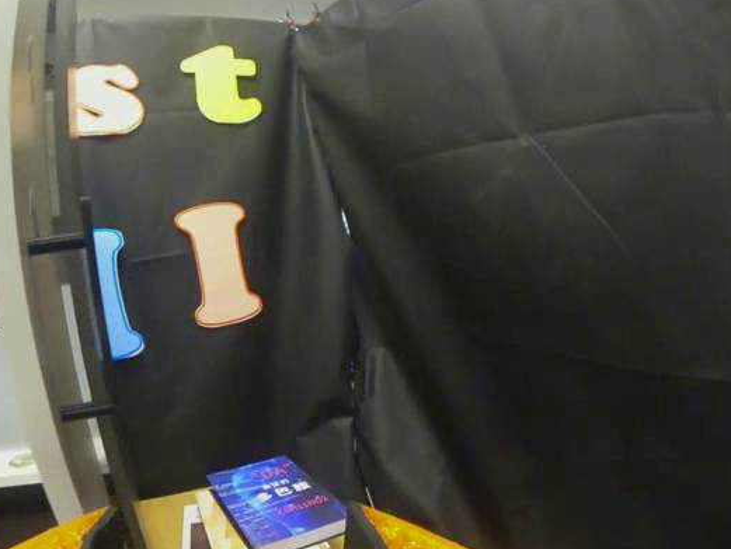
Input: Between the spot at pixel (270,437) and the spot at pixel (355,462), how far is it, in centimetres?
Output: 23.8 centimetres
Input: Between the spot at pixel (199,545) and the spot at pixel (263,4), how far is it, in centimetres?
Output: 156.5 centimetres
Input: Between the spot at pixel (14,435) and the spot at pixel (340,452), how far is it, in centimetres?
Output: 82.0 centimetres
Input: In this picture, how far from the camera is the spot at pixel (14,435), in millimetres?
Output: 403 millimetres
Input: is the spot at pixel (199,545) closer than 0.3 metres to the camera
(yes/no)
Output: no
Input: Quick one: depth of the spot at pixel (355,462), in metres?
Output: 1.072 metres
